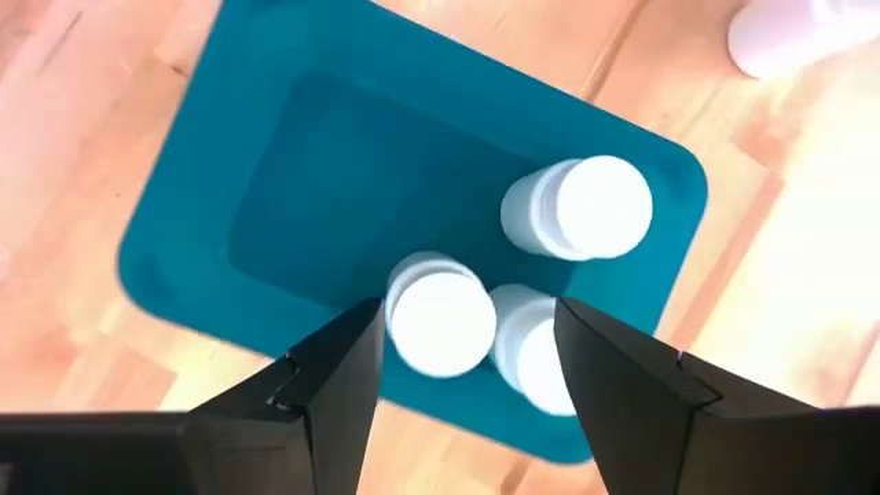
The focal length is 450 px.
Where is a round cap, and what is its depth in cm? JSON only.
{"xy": [442, 325], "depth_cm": 15.1}
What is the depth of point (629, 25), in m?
0.232
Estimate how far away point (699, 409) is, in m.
0.061
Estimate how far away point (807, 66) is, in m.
0.243
